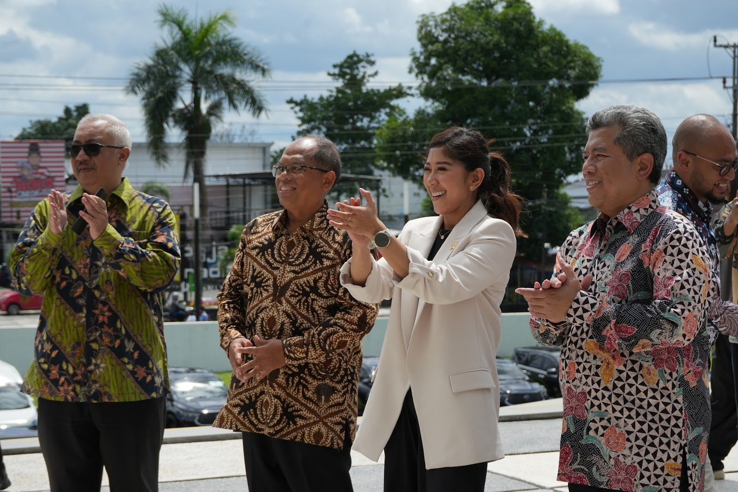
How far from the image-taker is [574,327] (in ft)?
8.45

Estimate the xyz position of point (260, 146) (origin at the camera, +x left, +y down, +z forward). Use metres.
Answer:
(8.90, -8.20, 65.81)

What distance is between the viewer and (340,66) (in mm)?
45969

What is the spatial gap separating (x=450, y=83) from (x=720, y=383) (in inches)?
1032

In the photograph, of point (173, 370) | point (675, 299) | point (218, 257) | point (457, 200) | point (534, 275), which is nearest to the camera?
point (675, 299)

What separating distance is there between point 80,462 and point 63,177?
37.4m

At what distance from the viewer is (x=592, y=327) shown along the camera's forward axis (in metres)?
2.48

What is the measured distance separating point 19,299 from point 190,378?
26985mm

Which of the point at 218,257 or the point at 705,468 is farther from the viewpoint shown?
the point at 218,257

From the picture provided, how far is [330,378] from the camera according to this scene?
335 centimetres

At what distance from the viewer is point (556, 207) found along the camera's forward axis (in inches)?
1223

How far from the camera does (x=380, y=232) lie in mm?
2734

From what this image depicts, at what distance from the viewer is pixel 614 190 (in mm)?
2641

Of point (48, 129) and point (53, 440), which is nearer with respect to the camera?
point (53, 440)

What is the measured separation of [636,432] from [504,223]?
0.91 meters

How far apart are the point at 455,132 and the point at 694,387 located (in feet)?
4.15

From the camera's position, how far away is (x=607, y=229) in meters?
2.71

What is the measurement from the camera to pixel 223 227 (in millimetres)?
46688

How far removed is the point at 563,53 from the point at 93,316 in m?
29.1

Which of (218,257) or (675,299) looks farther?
(218,257)

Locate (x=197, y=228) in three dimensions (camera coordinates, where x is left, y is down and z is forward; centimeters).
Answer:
(547, -55, 2553)

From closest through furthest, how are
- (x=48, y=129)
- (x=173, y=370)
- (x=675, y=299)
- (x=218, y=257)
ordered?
(x=675, y=299), (x=173, y=370), (x=218, y=257), (x=48, y=129)

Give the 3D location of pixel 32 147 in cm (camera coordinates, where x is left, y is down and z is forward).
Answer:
(1572, -461, 3734)
